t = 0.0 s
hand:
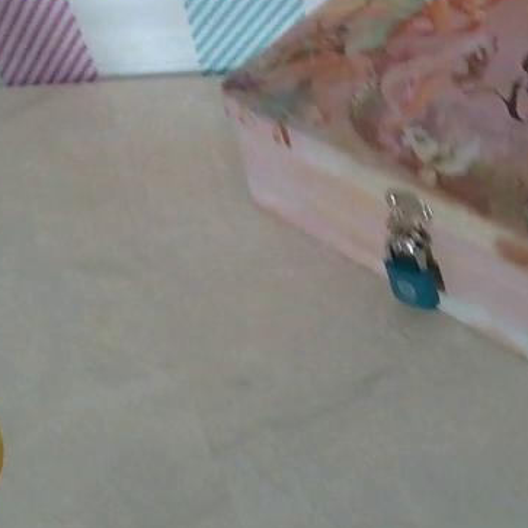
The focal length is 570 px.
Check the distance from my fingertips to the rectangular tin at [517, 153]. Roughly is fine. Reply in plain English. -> The rectangular tin at [517, 153] lies roughly 20 cm from the fingertips.
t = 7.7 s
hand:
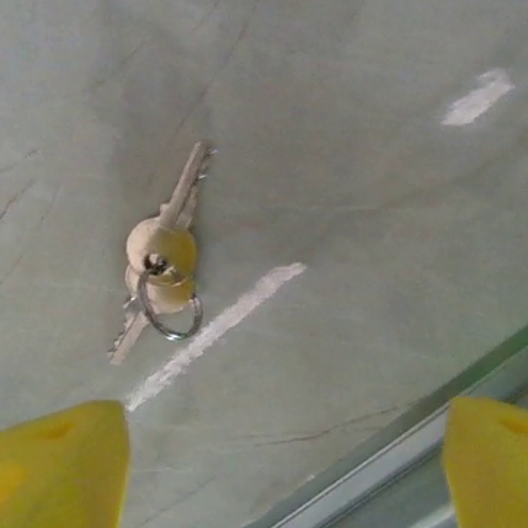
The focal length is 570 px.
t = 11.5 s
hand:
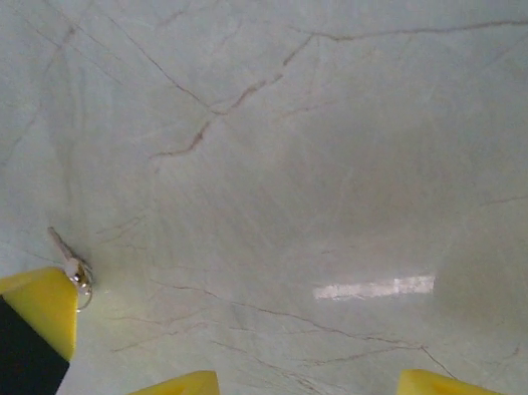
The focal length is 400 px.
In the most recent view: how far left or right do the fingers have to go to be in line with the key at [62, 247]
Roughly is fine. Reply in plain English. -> In the left-right direction, the key at [62, 247] is displaced from the claw by 11 cm to the left.
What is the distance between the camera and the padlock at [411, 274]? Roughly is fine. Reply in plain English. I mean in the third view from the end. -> The camera's distance to the padlock at [411, 274] comes out to 27 cm.
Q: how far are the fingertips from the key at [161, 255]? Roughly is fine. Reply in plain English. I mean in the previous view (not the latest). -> The distance separating the key at [161, 255] from the fingertips is 4 cm.
